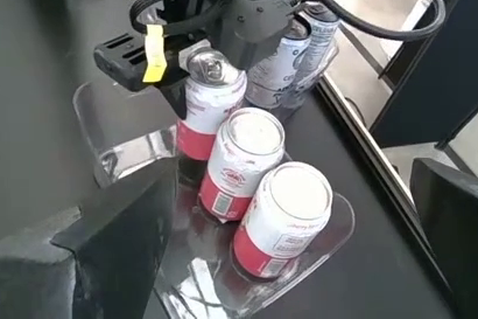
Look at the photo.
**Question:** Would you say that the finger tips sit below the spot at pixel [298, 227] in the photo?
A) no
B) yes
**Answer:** A

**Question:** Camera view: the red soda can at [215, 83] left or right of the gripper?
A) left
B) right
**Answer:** A

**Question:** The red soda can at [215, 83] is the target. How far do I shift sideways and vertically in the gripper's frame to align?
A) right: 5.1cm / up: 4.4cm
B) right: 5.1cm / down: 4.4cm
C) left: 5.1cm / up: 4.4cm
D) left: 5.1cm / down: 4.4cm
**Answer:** D

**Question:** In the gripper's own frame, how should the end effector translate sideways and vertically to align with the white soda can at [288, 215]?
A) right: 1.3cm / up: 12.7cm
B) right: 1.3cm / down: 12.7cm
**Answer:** B

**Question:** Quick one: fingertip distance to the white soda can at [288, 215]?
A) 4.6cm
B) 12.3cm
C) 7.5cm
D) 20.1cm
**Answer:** D

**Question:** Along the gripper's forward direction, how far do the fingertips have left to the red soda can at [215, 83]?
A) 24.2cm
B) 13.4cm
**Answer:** A

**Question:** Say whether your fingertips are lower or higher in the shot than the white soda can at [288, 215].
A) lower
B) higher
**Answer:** B

